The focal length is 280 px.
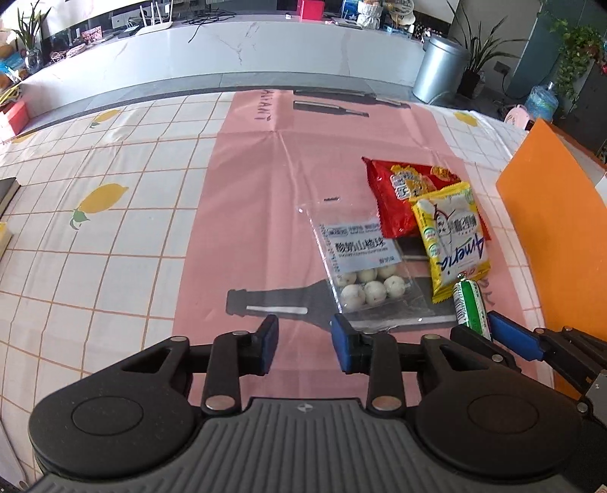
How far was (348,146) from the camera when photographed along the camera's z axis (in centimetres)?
28.6

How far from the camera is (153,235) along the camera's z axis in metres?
0.203

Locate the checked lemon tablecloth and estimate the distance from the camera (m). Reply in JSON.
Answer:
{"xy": [95, 227], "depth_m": 0.200}

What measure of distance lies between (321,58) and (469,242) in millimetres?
1474

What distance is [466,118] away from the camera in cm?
39.2

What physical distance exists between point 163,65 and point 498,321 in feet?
5.434

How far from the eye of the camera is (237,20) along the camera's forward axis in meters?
1.041

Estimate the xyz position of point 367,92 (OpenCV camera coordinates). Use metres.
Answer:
(0.328, -0.835, 1.274)

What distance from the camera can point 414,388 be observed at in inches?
6.33

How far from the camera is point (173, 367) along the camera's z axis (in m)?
0.073

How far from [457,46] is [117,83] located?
185.4 centimetres

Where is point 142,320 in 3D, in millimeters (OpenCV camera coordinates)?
(-110, 46, 166)

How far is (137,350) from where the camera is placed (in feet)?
0.506

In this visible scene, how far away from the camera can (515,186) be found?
0.847ft

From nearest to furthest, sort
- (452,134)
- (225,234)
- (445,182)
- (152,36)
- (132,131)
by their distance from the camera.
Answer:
(225,234), (445,182), (132,131), (452,134), (152,36)

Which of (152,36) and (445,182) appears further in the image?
(152,36)

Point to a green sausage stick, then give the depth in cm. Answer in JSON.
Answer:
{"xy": [470, 306], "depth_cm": 17.2}

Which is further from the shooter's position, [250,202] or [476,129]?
[476,129]

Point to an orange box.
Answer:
(557,212)

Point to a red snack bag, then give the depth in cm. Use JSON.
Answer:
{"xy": [398, 193], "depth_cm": 21.6}

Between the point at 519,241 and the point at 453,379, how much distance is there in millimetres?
278
